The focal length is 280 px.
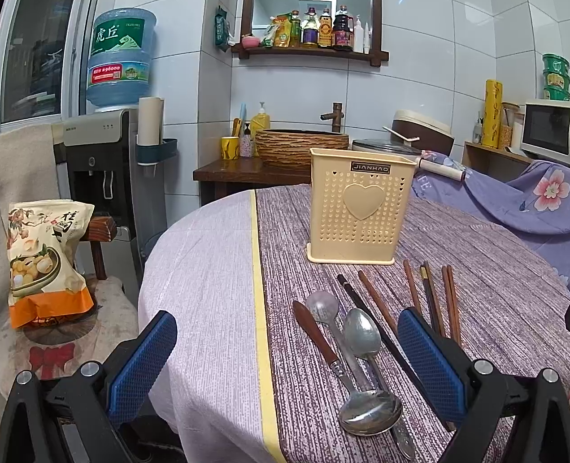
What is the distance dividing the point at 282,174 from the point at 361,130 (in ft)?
1.955

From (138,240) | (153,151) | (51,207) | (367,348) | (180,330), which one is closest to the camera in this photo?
(367,348)

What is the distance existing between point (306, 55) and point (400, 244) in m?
1.153

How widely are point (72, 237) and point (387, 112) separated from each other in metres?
1.389

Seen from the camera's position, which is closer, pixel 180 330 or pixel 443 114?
pixel 180 330

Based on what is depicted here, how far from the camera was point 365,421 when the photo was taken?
0.503 ft

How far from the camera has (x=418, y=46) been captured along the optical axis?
3.510ft

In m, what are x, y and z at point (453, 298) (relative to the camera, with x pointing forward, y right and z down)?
(0.300, 0.216, 0.087)

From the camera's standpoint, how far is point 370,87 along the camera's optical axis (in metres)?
1.204

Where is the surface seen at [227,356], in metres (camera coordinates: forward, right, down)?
(0.228, -0.052, 0.113)

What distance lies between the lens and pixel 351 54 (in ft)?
3.565

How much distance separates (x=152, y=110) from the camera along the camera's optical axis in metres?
0.768

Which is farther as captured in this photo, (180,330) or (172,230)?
(172,230)

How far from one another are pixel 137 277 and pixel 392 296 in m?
0.939

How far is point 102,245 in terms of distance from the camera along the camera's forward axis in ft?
2.979

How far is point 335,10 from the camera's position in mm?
1064

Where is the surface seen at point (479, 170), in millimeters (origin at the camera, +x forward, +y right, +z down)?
(1233, 1089, -345)

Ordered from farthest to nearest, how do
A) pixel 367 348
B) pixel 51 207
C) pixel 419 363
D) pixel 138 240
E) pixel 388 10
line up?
pixel 388 10
pixel 138 240
pixel 51 207
pixel 367 348
pixel 419 363

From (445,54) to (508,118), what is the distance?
47.5cm

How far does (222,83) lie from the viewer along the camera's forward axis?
45.28 inches

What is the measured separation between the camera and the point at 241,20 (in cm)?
110.9

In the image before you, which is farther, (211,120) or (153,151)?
(211,120)

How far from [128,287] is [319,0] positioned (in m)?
1.637
